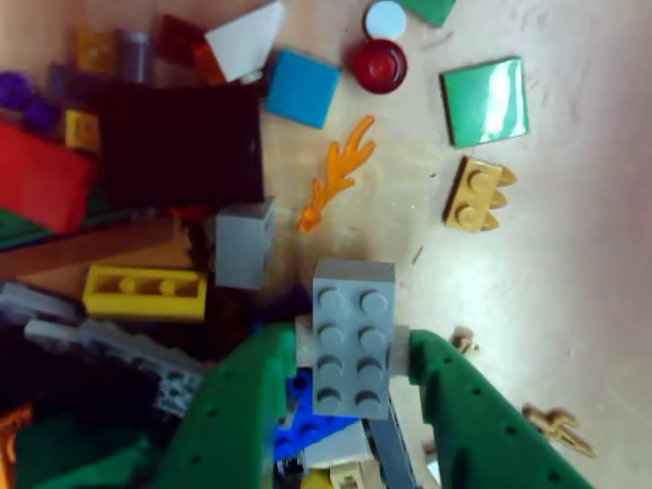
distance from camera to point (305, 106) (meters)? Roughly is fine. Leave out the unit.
0.12
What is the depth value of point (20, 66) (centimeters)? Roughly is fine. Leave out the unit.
13
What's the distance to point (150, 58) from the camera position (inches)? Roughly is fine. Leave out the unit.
5
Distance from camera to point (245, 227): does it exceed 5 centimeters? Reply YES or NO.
YES.
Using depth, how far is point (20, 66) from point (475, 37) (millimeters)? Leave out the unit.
160
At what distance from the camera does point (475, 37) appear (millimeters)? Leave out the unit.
115
